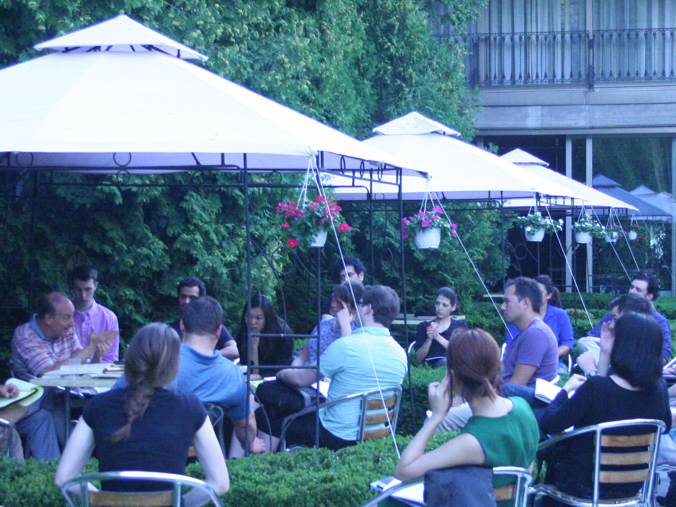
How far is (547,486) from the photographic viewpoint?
19.7ft

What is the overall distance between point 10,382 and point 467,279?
12179 millimetres

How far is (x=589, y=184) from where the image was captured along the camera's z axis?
836 inches

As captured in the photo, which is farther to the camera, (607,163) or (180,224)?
(607,163)

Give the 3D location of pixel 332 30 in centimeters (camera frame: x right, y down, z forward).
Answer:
(-7, -282, 1491)

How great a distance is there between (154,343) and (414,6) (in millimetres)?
14892

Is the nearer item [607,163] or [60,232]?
[60,232]

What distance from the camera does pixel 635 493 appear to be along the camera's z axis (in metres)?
5.90

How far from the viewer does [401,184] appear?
9.46 meters

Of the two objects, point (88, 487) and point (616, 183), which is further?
point (616, 183)

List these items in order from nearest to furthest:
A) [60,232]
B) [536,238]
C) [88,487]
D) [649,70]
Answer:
[88,487]
[60,232]
[536,238]
[649,70]

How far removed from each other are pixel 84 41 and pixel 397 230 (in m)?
10.1

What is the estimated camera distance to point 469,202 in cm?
1865

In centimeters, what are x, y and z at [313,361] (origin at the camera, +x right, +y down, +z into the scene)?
(-18, 81, 865)

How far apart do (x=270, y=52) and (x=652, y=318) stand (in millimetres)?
6854

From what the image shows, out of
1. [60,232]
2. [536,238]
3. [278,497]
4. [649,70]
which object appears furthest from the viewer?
[649,70]

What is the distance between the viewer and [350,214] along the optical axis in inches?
716

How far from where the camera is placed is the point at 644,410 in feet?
19.6

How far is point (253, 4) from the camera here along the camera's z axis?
41.1 ft

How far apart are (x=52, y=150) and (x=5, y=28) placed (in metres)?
4.57

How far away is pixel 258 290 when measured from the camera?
1213 centimetres

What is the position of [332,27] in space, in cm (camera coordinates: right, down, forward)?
(-6, -286, 1497)

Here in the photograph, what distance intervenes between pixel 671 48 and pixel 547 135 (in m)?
2.67
